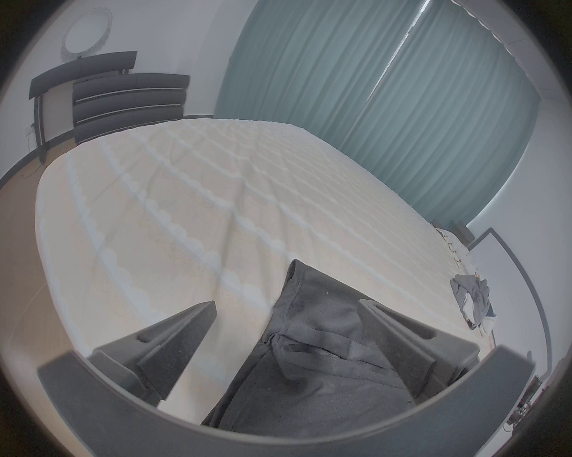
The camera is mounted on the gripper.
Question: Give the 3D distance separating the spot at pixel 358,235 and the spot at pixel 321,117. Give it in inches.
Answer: 57.4in.

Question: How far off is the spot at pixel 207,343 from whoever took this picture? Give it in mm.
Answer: 102mm.

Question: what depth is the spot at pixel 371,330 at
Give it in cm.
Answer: 7.0cm.

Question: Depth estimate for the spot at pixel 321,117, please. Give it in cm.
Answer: 127.2cm.

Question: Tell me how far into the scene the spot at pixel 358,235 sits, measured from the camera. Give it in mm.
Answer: 316mm.

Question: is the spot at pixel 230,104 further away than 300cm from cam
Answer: No.

